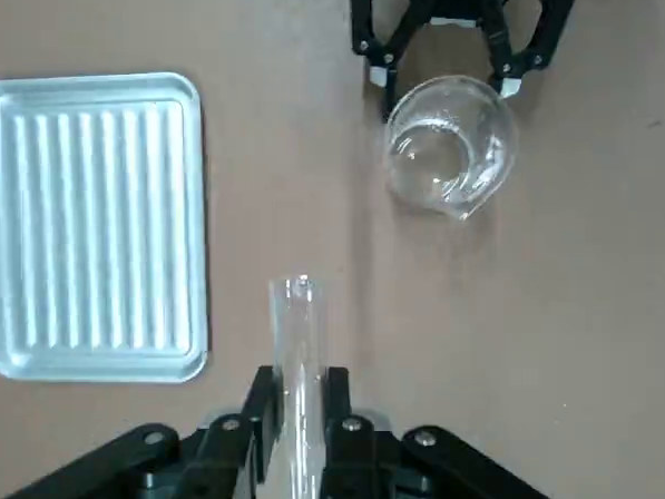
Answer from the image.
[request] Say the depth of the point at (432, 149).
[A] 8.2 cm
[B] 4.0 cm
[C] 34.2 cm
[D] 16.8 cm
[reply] C
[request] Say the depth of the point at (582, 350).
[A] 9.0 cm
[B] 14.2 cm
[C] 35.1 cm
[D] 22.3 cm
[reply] C
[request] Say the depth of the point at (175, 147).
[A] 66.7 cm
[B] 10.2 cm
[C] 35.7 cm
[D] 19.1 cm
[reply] C
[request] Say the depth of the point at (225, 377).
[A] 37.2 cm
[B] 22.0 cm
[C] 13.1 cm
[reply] A
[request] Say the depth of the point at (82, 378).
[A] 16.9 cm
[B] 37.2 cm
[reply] B
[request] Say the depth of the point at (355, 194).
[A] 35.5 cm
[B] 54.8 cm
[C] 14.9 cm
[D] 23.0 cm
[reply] A
